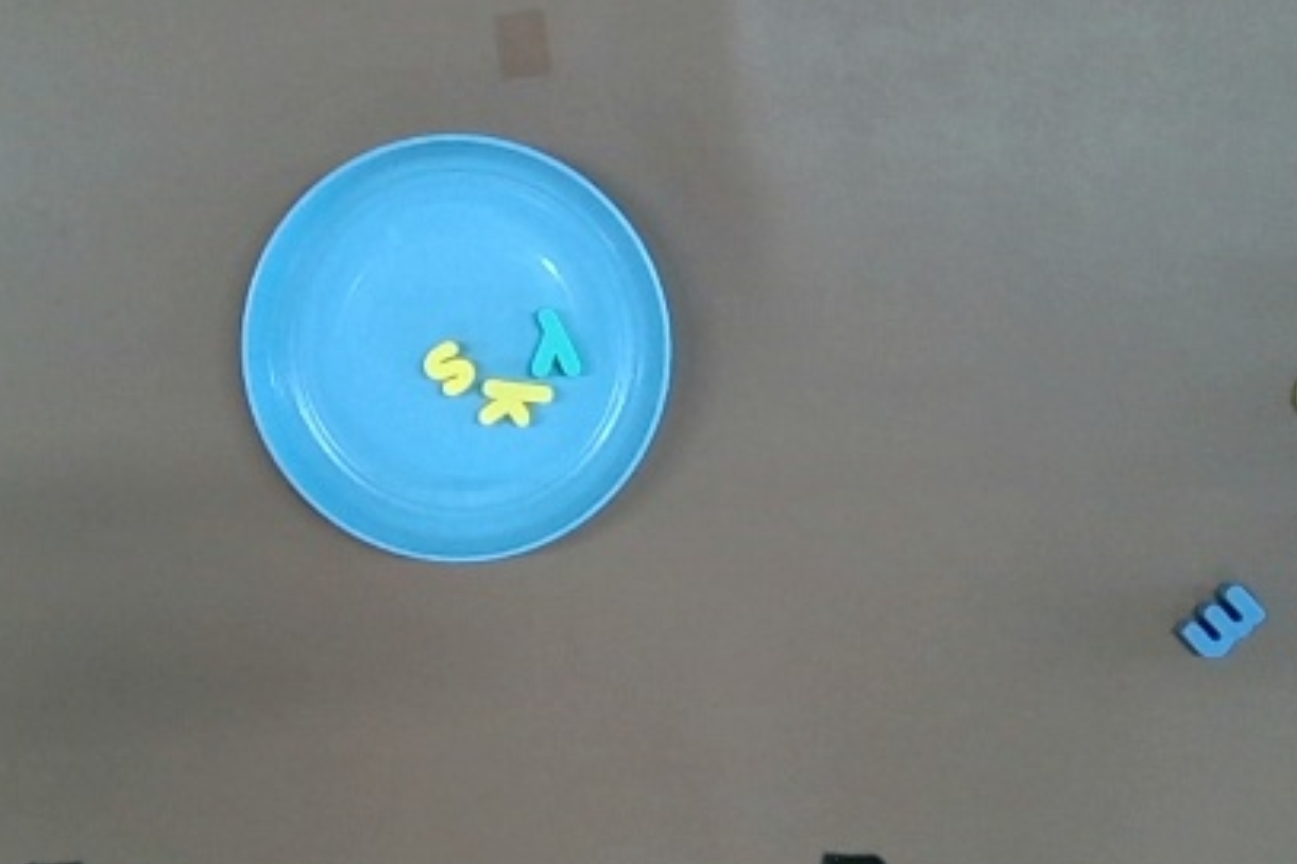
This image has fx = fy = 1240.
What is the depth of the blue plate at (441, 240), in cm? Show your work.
Real size: about 19.8 cm
Edge pixels: (243, 347), (670, 347)
Size in pixels = 670 - 243 = 427 px
Depth = focal length * real size / size in pixels = 1240 * 19.8 / 427 = 57.5 cm
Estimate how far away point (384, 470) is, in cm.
59.6
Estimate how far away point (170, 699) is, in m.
0.621
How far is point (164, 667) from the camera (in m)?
0.619
